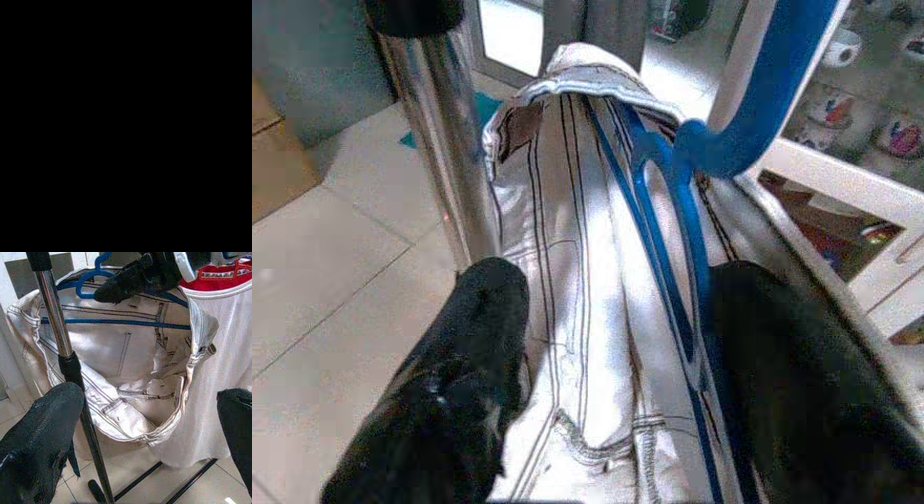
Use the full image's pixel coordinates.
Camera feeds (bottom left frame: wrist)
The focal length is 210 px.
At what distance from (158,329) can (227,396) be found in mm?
285

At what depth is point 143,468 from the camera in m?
0.908

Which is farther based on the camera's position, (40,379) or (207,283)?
(207,283)

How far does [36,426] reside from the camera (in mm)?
67

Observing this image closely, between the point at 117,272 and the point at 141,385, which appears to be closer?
the point at 117,272

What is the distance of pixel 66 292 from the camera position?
0.328 metres

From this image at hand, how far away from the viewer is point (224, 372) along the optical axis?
53.8 centimetres

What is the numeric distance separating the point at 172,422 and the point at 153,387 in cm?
9.4

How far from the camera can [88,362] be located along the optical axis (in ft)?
1.318

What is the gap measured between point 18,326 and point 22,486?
0.290 m

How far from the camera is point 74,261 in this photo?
807mm

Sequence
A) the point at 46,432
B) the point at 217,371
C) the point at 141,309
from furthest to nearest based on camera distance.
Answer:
the point at 217,371, the point at 141,309, the point at 46,432

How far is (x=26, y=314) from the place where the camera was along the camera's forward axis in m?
0.292

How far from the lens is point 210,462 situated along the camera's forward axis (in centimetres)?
90.3

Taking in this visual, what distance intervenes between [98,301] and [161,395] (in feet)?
0.683

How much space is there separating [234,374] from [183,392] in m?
0.291

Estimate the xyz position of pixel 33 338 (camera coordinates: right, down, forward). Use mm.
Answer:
(-130, -55, 305)

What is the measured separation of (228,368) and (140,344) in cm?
27.6

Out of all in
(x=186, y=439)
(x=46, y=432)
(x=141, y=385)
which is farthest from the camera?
(x=186, y=439)

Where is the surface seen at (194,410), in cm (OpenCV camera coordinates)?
(19.7, 9.2, 60.5)

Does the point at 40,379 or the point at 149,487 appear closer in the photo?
the point at 40,379

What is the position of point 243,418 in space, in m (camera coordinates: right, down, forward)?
(0.044, 0.015, 0.079)

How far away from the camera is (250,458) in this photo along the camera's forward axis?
0.074 m
